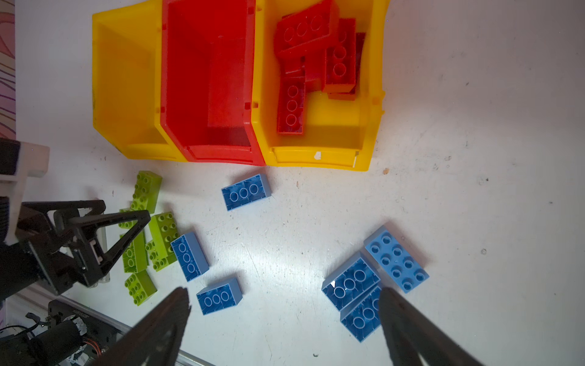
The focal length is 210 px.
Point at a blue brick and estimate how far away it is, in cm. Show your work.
Pixel: (397, 262)
Edge pixels: (384, 270), (406, 250)
Size in pixels = sqrt((406 - 384)^2 + (270 - 250)^2) = 30 px
Real size: about 3.2 cm
Depth = focal length * real size / size in pixels = 210 * 3.2 / 30 = 22.4 cm
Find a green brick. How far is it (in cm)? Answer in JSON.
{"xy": [139, 284], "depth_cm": 35.5}
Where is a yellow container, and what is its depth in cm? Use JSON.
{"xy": [126, 28], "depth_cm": 28.4}
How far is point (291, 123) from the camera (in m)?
0.258
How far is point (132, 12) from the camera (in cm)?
25.6
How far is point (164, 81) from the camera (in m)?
0.243
